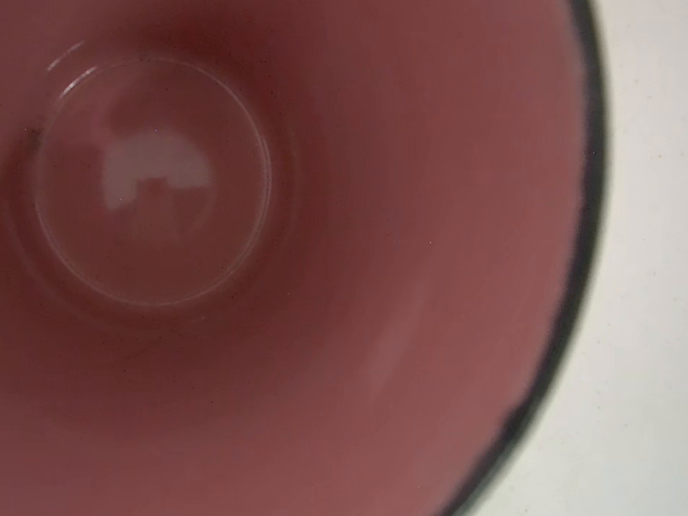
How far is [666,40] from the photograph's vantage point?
0.20 meters

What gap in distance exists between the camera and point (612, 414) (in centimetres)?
21.4

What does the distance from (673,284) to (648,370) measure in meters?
0.03

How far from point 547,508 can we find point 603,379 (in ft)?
0.16

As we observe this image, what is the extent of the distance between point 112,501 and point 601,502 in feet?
0.68

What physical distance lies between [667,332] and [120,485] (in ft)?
0.70

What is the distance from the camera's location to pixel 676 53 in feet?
0.68

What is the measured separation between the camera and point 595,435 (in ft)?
0.70

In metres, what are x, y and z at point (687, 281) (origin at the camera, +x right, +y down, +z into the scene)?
(0.121, 0.006, 0.219)

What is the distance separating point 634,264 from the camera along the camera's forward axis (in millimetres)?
210

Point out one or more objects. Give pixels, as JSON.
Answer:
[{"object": "pink mug", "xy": [62, 167]}]

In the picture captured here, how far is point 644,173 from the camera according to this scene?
208 millimetres

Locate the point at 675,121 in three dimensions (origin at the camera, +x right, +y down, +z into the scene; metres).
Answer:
(0.116, -0.048, 0.210)

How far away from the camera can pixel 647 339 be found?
21.6cm

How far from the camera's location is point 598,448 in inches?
8.39
